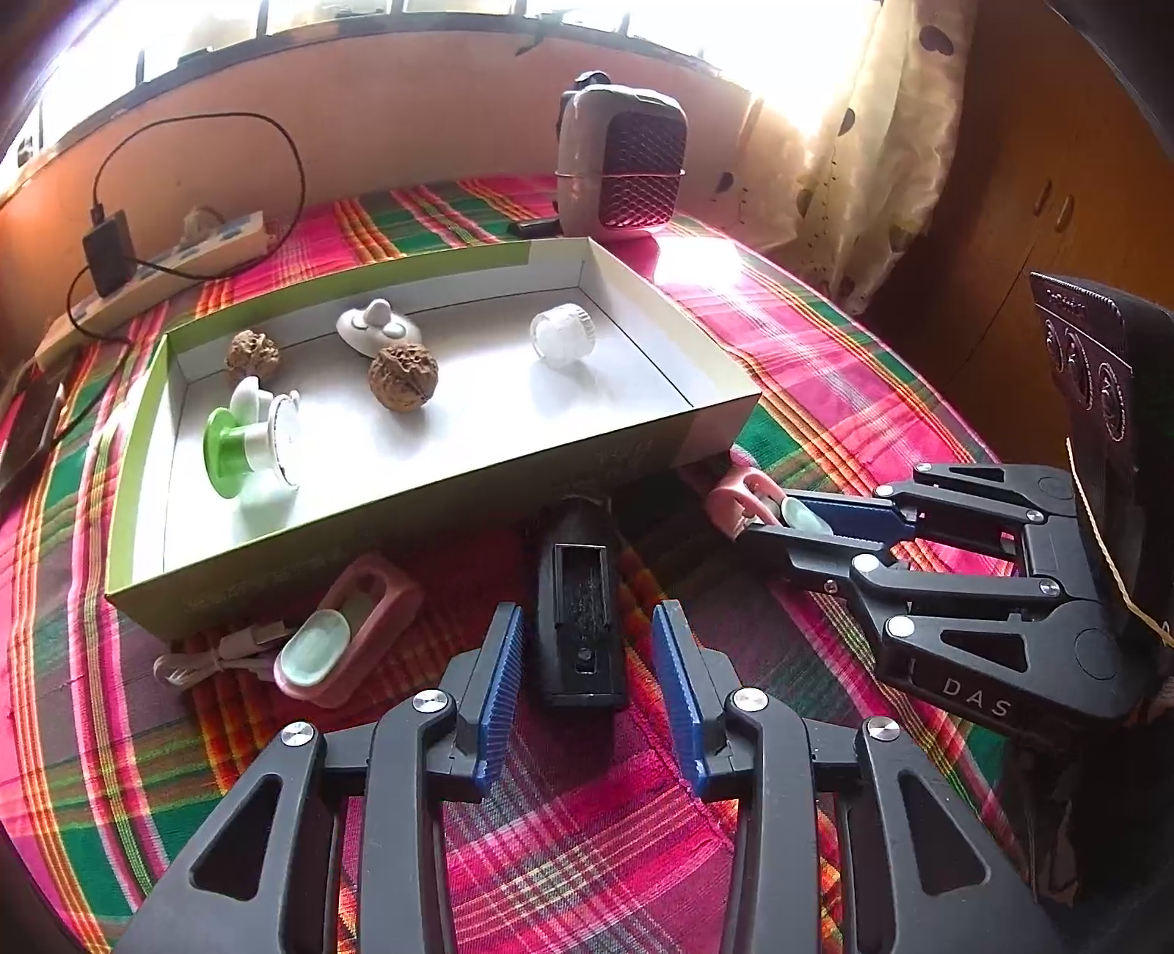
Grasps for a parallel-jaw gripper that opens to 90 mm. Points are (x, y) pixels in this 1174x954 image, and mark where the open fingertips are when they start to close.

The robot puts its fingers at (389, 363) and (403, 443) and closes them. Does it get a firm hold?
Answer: Yes

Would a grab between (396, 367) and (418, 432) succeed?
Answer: Yes

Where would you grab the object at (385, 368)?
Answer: [[335, 419], [472, 371]]

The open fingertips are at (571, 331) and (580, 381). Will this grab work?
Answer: Yes

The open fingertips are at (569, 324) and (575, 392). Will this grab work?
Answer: Yes

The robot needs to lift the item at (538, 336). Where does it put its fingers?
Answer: [[511, 321], [618, 386]]

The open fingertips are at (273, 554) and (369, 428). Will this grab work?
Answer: No

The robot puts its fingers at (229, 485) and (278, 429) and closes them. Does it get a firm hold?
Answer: No

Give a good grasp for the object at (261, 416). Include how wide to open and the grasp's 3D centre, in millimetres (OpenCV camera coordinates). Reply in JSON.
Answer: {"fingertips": [[199, 465], [351, 465]], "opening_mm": 73, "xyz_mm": [-120, -13, 139]}

